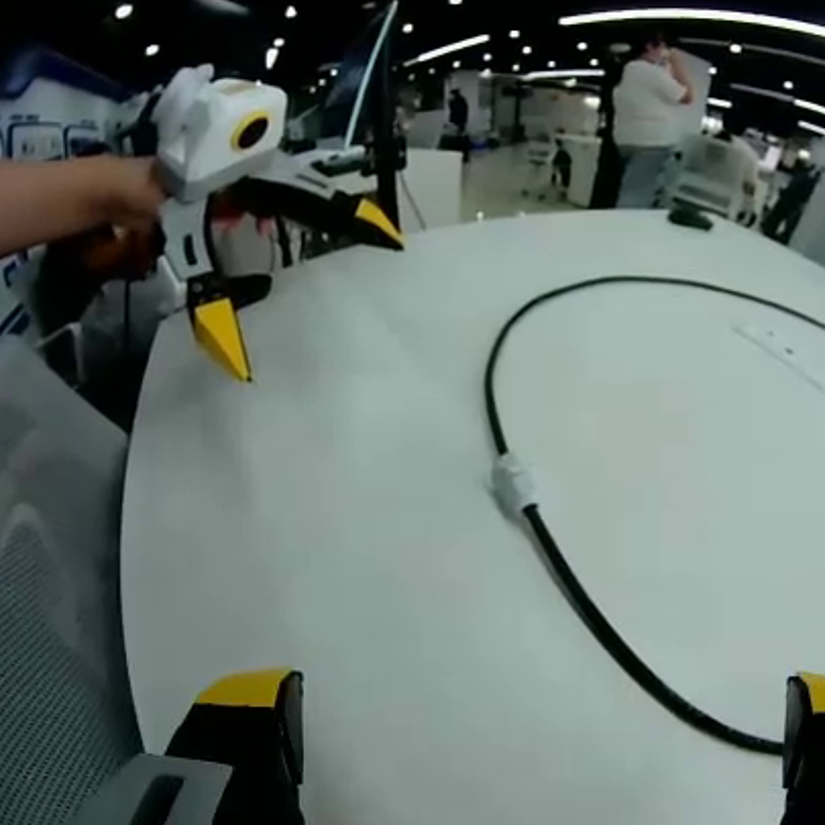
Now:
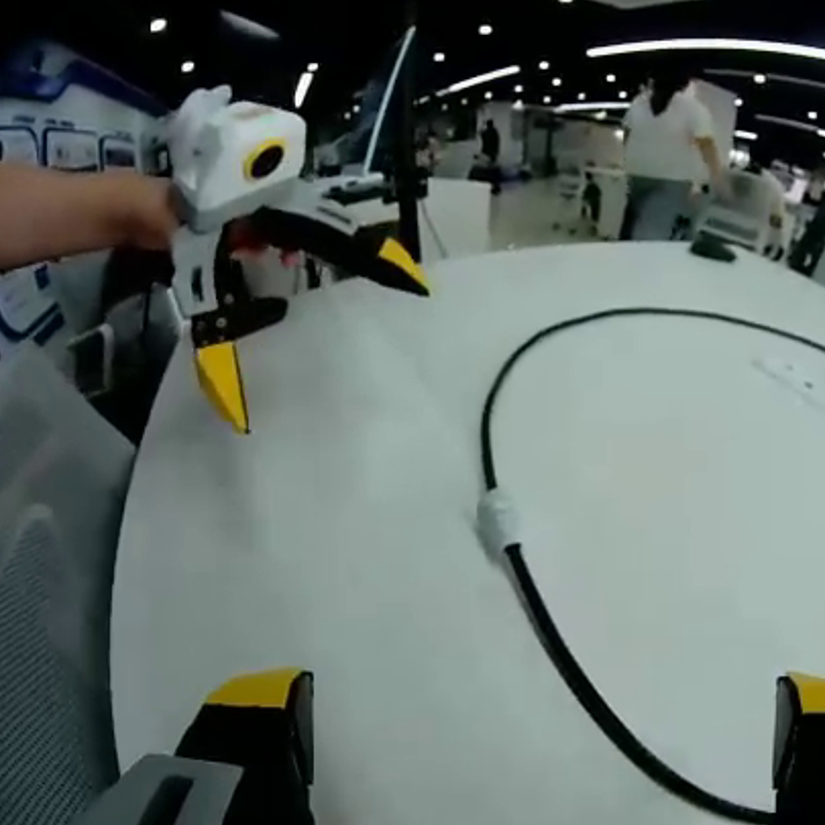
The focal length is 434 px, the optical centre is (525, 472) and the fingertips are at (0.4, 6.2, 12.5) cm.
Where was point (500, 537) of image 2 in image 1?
[517, 498]
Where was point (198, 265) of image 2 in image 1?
[188, 233]
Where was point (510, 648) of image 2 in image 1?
[532, 610]
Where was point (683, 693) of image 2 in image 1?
[695, 638]
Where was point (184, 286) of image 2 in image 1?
[176, 252]
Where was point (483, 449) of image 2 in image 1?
[489, 415]
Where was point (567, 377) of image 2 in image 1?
[562, 343]
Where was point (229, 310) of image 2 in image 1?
[218, 277]
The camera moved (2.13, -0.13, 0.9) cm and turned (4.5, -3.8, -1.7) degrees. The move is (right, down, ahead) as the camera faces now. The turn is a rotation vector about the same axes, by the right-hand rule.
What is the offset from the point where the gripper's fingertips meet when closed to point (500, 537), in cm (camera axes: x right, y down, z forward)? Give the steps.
In image 1: (517, 498)
Lens distortion: small
Corrected for the turn = (517, 498) rotated by (-4.5, 3.8, 1.7) degrees = (545, 533)
Disparity in x = 545 - 500 = 45 px
Pixels from centre = 545 - 525 = 20 px
Depth = (focal length * move right - pixels from centre * move ahead) / disparity = (434 * 2.13 - 20 * 0.9) / 45 = (924.42 - 18) / 45 = 906.42 / 45 = 20.1 cm
Right of the camera = (x - centre x) * depth / focal length = (500 - 525) * 20.1 / 434 = -1.2 cm
Down from the camera = (y - centre y) * depth / focal length = (537 - 472) * 20.1 / 434 = 3.0 cm
From the fingertips = (right, down, depth) - fingertips = (-1.2, 3.0, 20.1) - (0.4, 6.2, 12.5) = (-1.6, -3.2, 7.6) cm
Between the fingers? no
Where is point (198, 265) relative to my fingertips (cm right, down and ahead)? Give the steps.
In image 1: (188, 233)
Lens distortion: too large to triangulate
Depth ~ 17.0 cm
Right of the camera ~ -18.3 cm
Down from the camera ~ -11.6 cm
From the fingertips = (right, down, depth) - fingertips = (-18.3, -11.6, 17.0) - (0.4, 6.2, 12.5) = (-18.7, -17.8, 4.5) cm
Between the fingers? no
